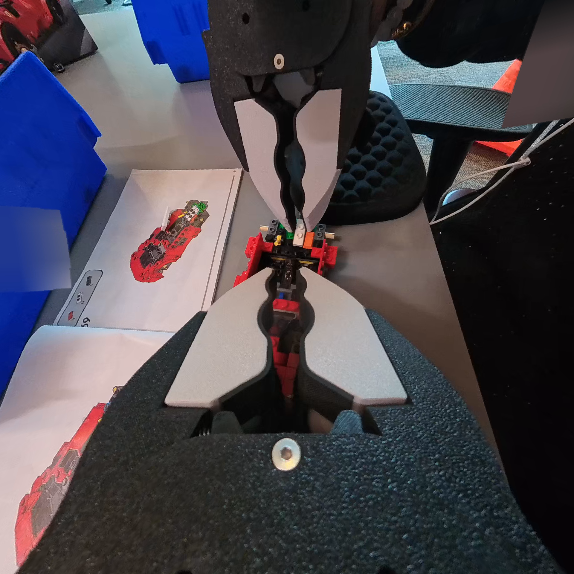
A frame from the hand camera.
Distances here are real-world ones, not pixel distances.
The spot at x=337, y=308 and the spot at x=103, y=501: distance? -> The direct distance between the spot at x=337, y=308 and the spot at x=103, y=501 works out to 8.1 cm.
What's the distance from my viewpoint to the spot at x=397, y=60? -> The distance between the camera and the spot at x=397, y=60 comes out to 162.7 cm.
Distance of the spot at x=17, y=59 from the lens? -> From where the picture was taken, the spot at x=17, y=59 is about 18.0 cm away.
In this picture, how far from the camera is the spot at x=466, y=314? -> The camera is separated from the spot at x=466, y=314 by 17.8 cm.
